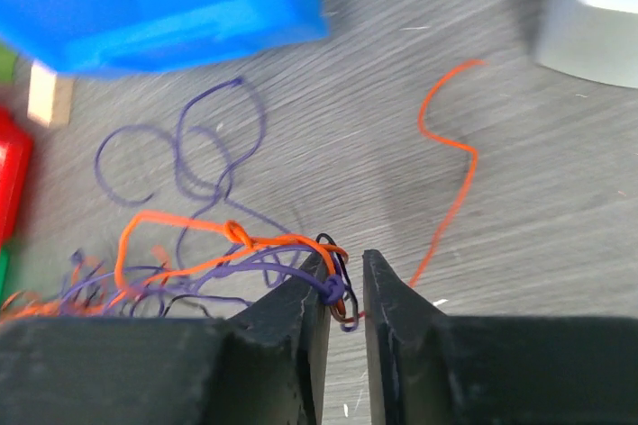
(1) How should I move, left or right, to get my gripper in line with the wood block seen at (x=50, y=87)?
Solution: Looks like left.
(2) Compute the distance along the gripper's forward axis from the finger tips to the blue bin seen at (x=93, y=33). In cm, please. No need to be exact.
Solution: It's 11 centimetres.
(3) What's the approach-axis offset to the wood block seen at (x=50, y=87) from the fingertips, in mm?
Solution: 159 millimetres in the pointing direction.
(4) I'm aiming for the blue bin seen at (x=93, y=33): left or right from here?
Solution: Pretty sure it's left.
